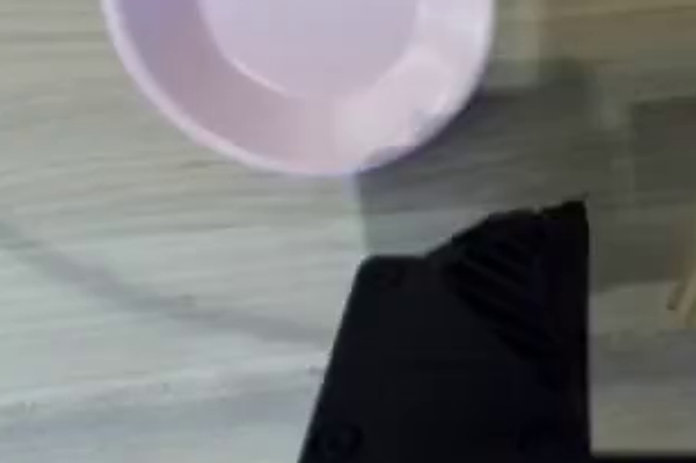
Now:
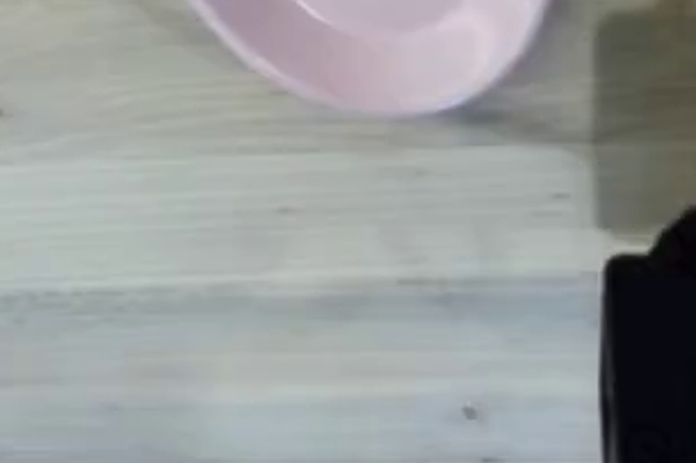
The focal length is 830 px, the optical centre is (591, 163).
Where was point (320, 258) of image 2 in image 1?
[227, 350]
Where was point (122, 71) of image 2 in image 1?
[22, 147]
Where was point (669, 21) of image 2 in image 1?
[593, 79]
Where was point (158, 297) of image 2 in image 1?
[28, 415]
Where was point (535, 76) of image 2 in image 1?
[466, 137]
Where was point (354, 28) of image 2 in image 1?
[292, 90]
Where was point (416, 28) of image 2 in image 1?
[355, 88]
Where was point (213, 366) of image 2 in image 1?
out of view
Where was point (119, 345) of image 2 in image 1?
out of view
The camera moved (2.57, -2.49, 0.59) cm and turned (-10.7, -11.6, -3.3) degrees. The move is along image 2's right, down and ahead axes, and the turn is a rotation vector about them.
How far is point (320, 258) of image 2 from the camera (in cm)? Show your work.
In image 1: (227, 350)
Lens distortion: small
With the camera's turn undone = (227, 350) rotated by (10.7, 11.6, 3.3) degrees = (414, 170)
Disparity in x = 414 - 320 = 94 px
Pixels from centre = 414 - 591 = -177 px
Depth = (focal length * move right - pixels from centre * move ahead) / disparity = (830 * 2.57 - (-177) * 0.59) / 94 = (2133.1 - (-104.43)) / 94 = 2237.53 / 94 = 23.8 cm
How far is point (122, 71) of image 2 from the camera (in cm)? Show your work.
In image 1: (22, 147)
Lens distortion: small
With the camera's turn undone = (22, 147) rotated by (10.7, 11.6, 3.3) degrees = (238, -26)
Disparity in x = 238 - 122 = 116 px
Pixels from centre = 238 - 591 = -353 px
Depth = (focal length * move right - pixels from centre * move ahead) / disparity = (830 * 2.57 - (-353) * 0.59) / 116 = (2133.1 - (-208.27)) / 116 = 2341.37 / 116 = 20.2 cm
